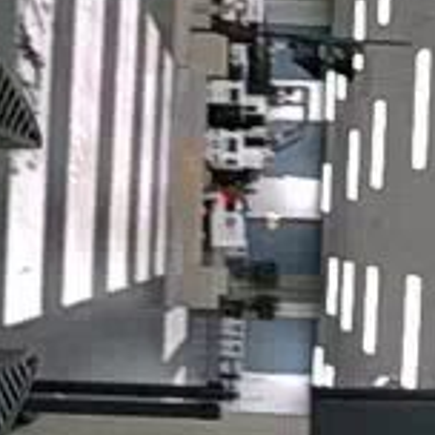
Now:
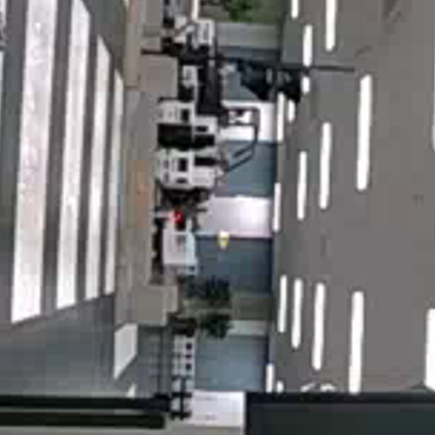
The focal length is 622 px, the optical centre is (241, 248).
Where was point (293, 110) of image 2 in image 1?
[344, 87]
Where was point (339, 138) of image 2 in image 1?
[393, 116]
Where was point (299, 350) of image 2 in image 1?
[349, 334]
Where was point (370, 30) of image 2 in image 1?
[429, 1]
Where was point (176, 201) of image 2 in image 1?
[224, 183]
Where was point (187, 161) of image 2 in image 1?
[236, 141]
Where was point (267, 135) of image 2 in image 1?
[317, 115]
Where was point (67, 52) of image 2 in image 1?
[116, 29]
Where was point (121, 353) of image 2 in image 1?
[171, 335]
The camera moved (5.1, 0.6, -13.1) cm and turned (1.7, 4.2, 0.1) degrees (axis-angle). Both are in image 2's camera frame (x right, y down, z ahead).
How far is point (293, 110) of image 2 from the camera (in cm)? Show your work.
In image 1: (344, 87)
Lens distortion: small
With the camera's turn undone = (344, 87) rotated by (-1.7, -4.2, -0.1) degrees = (297, 108)
Parallax in x = 297 − 293 = 4 px, too small to triangulate
Depth ≈ 976.9 cm
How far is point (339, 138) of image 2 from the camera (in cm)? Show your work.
In image 1: (393, 116)
Lens distortion: small
With the camera's turn undone = (393, 116) rotated by (-1.7, -4.2, -0.1) degrees = (345, 137)
Parallax in x = 345 − 339 = 6 px, too small to triangulate
Depth ≈ 731.7 cm
